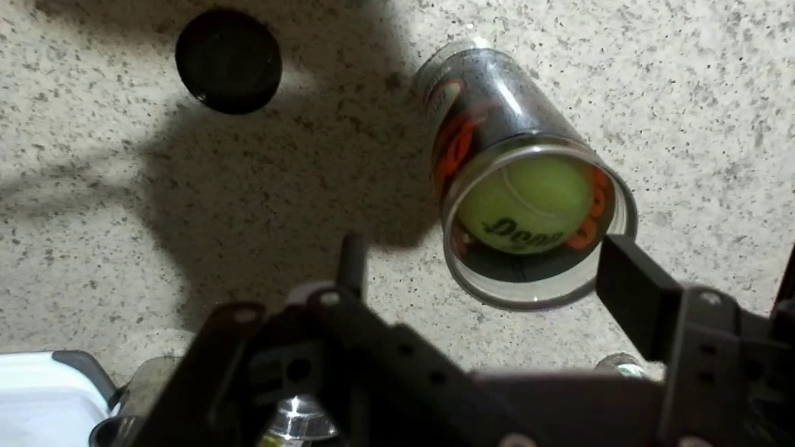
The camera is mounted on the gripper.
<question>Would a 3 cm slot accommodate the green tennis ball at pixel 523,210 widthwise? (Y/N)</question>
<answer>N.</answer>
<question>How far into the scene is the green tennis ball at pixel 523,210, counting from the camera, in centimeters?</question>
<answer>21.9</answer>
